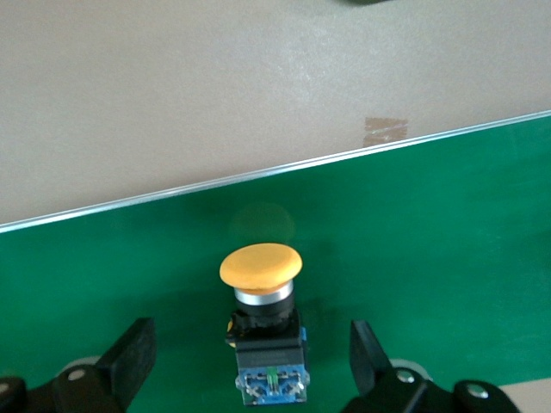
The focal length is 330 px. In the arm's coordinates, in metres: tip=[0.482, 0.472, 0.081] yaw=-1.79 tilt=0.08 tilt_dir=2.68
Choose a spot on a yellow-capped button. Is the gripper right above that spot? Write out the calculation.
Yellow-capped button: pixel (263, 331)
Spot straight below the gripper: (255, 329)
Error right in the picture ~ 0.004 m
Error up in the picture ~ 0.004 m
Picture right, in the arm's axes = (cos(yaw), sin(yaw)) = (cos(-1.79), sin(-1.79)) = (-0.217, -0.976)
Picture up, in the arm's axes = (-sin(yaw), cos(yaw)) = (0.976, -0.217)
Move = error right * picture right + error up * picture up = 0.004 * (-0.217, -0.976) + 0.004 * (0.976, -0.217) = (0.003, -0.005) m
Target = tip + move = (0.482, 0.472) + (0.003, -0.005) = (0.485, 0.467) m
Distance to move = sqrt(0.003**2 + (-0.005)**2) = 0.006 m
Lined up (within 0.02 m)? 0.006 < 0.02, so yes
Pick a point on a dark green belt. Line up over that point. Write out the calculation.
Dark green belt: pixel (448, 250)
Spot straight below the gripper: (255, 329)
Error right in the picture ~ 0.101 m
Error up in the picture ~ 0.034 m
Picture right, in the arm's axes = (cos(yaw), sin(yaw)) = (cos(-1.79), sin(-1.79)) = (-0.217, -0.976)
Picture up, in the arm's axes = (-sin(yaw), cos(yaw)) = (0.976, -0.217)
Move = error right * picture right + error up * picture up = 0.101 * (-0.217, -0.976) + 0.034 * (0.976, -0.217) = (0.011, -0.106) m
Target = tip + move = (0.482, 0.472) + (0.011, -0.106) = (0.493, 0.366) m
Distance to move = sqrt(0.011**2 + (-0.106)**2) = 0.107 m
Lined up to begin with (within 0.02 m)? 0.107 >= 0.02, so no
